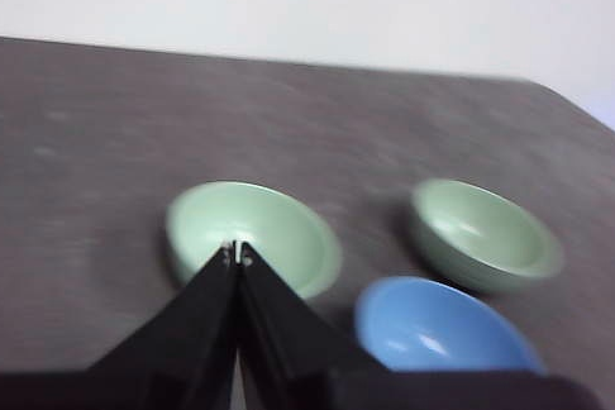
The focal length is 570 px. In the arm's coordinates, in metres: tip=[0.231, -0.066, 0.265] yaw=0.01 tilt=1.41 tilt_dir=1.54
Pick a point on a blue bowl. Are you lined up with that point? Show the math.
Blue bowl: at (442, 323)
Spot straight below the gripper: below the picture
Offset right in the picture ≈ 0.230 m
Offset up in the picture ≈ 0.241 m
Picture right, in the arm's axes = (cos(yaw), sin(yaw)) = (cos(0.01), sin(0.01)) = (1.000, 0.010)
Picture up, in the arm's axes = (-sin(yaw), cos(yaw)) = (-0.010, 1.000)
Move = offset right * picture right + offset up * picture up = 0.230 * (1.000, 0.010) + 0.241 * (-0.010, 1.000) = (0.228, 0.243) m
New position = tip + move = (0.231, -0.066) + (0.228, 0.243) = (0.459, 0.177) m
Length of the move = sqrt(0.228^2 + 0.243^2) = 0.333 m
Lined up (within 0.02 m)? 0.333 >= 0.02, so no
